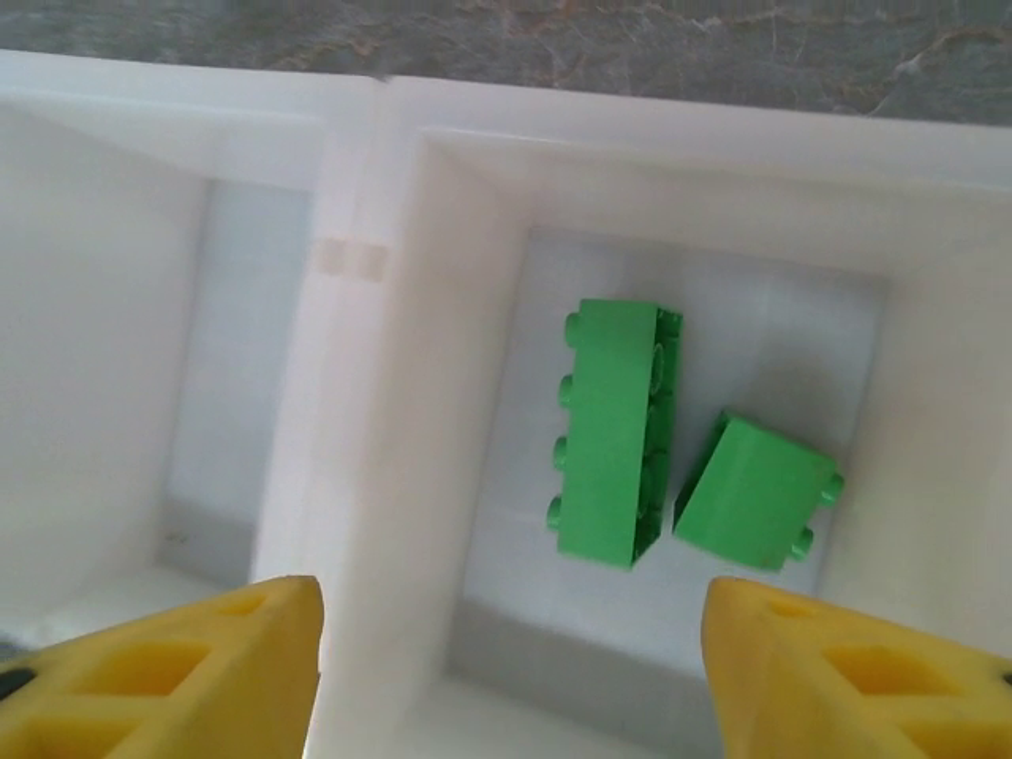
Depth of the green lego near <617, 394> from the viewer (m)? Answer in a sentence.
The z-distance from the camera to the green lego near <617, 394> is 0.146 m.
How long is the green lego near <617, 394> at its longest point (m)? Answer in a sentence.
The true length of the green lego near <617, 394>, not its pixel size, is 0.062 m.
